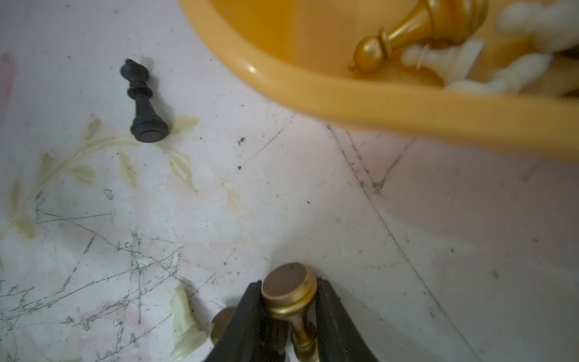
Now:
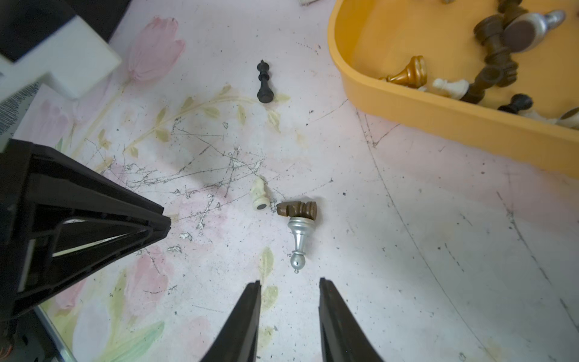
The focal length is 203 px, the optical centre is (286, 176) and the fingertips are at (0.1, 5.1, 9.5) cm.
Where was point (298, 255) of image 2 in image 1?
out of view
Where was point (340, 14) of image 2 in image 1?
out of view
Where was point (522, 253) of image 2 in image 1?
out of view
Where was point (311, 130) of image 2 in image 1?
[249, 177]
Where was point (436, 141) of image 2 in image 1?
[514, 158]
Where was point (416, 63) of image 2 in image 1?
out of view
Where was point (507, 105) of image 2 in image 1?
out of view
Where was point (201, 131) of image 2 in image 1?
[77, 211]
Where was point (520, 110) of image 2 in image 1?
out of view
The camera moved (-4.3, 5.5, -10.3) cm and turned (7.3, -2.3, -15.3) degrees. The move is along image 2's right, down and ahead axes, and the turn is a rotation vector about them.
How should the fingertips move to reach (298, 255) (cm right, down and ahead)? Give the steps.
Match in image 1: out of view, so can't triangulate
Depth ≈ 18.1 cm
Right of the camera ≈ 1.1 cm
Down from the camera ≈ 6.5 cm
From the fingertips = (right, down, depth) - fingertips = (1.1, 6.5, 18.1) - (0.1, 5.1, 9.5) = (1.0, 1.4, 8.6) cm
If I closed now, would that point be between the fingertips? no
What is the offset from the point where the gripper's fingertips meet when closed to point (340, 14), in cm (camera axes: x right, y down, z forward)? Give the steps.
Match in image 1: out of view, so can't triangulate
Depth ≈ 15.6 cm
Right of the camera ≈ 4.2 cm
Down from the camera ≈ -11.7 cm
From the fingertips = (right, down, depth) - fingertips = (4.2, -11.7, 15.6) - (0.1, 5.1, 9.5) = (4.1, -16.8, 6.1) cm
If I closed now, would that point be between the fingertips? no
